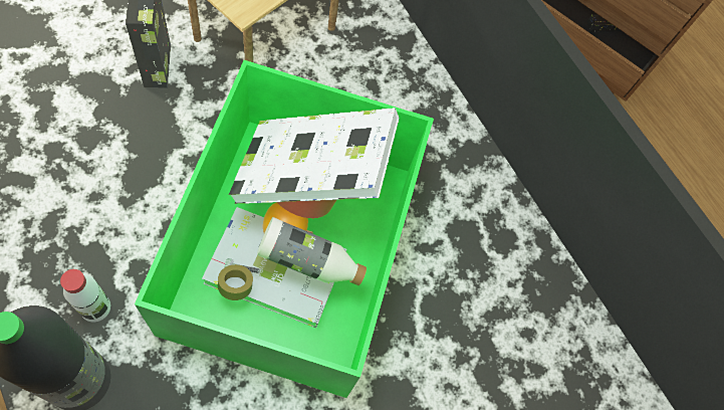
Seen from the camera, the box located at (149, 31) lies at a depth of 1.054 meters.
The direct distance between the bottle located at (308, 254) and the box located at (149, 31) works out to 0.432 meters.
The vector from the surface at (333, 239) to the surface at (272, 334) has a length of 0.181 meters.
